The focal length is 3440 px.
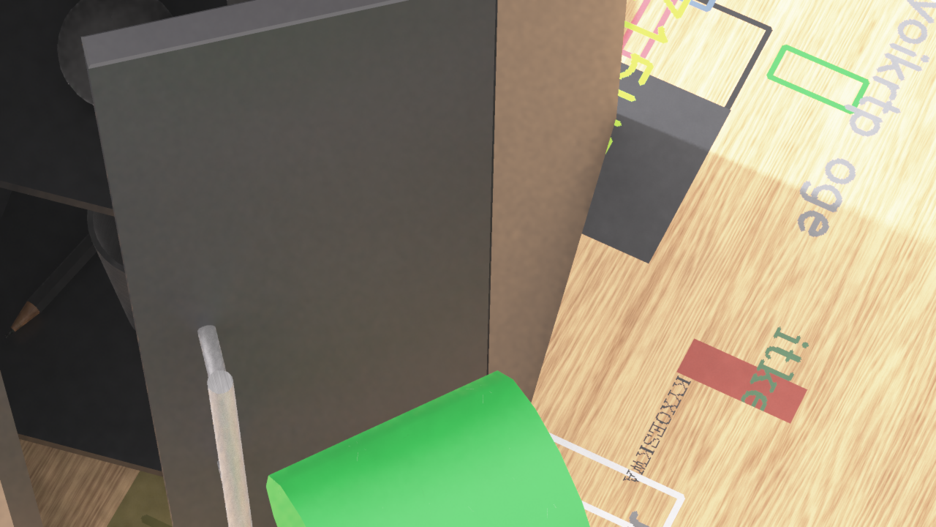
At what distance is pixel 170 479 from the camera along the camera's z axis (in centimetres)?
159.5

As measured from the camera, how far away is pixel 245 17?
126.3cm

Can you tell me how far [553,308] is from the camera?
1.86m

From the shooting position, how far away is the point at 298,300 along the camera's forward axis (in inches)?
57.63

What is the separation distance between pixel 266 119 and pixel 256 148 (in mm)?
22

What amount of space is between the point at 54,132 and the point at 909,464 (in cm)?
53.0

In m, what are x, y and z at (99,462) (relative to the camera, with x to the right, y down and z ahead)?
(-0.198, 0.107, 1.847)

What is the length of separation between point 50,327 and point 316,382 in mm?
370

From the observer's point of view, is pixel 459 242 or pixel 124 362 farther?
pixel 124 362

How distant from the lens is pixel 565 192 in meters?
1.76

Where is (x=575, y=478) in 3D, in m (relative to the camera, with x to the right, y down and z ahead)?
(0.058, 0.115, 1.844)

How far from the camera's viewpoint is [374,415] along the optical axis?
1589 mm

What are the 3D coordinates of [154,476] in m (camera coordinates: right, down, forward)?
(-0.168, 0.114, 1.843)

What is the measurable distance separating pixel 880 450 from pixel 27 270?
1.559ft

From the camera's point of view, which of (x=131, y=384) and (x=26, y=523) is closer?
(x=26, y=523)

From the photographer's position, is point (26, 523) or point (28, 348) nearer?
point (26, 523)

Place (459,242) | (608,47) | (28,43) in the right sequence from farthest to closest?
(608,47), (28,43), (459,242)

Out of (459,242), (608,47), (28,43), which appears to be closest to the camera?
(459,242)

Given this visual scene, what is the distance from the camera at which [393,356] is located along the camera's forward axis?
1537mm

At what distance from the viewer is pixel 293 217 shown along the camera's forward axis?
1.40m

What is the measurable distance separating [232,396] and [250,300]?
0.04 meters

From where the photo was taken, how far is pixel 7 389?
1.86 m

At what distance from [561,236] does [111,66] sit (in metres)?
0.58
